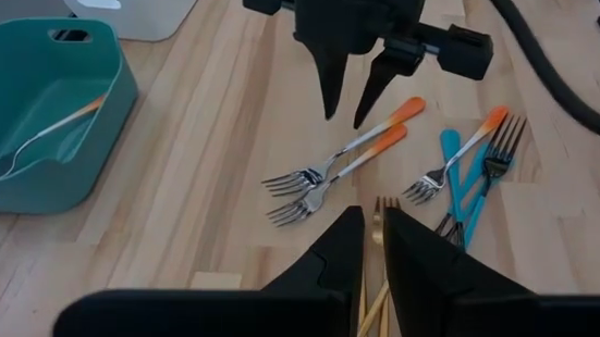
From the camera's view, compared with the orange-handled fork at x=305, y=178, is the dark fork at x=501, y=150 right or left?
Right.
The orange-handled fork at x=305, y=178 doesn't move. Which way, right or left, does the blue handle at x=450, y=138 need to travel in the image to reach it?
Left.
